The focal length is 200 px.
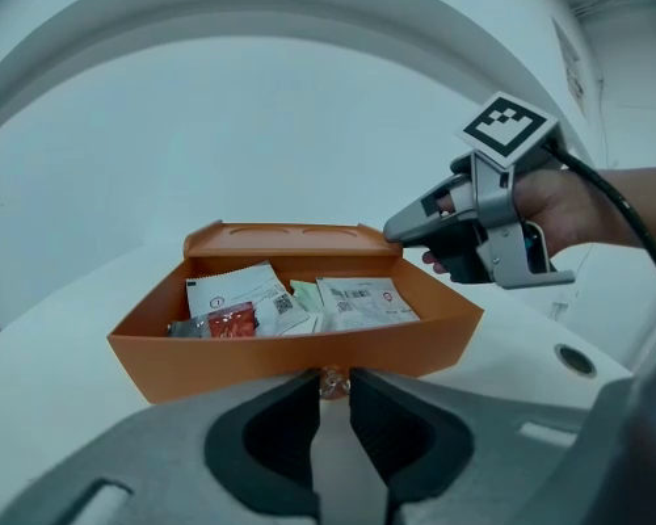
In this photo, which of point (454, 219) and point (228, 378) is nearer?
point (228, 378)

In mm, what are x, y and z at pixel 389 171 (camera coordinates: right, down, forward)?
(161, -246, 496)

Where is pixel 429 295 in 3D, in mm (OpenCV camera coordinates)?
(93, 30, 166)

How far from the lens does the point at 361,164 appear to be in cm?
47.7

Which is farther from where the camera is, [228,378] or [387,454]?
[228,378]

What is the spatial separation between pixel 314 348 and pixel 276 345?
0.068 ft

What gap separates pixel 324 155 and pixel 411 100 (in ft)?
0.99

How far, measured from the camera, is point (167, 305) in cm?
13.0

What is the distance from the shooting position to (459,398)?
56 mm

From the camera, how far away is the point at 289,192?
463 mm

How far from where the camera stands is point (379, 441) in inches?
2.67

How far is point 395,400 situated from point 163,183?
0.58 m

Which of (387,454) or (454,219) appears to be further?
(454,219)

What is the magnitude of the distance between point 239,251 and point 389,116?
0.52m

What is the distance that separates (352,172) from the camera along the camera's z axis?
479 mm

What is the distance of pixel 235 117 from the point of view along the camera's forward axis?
14.99 inches

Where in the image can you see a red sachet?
[227, 323]

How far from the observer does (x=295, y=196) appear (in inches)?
18.47
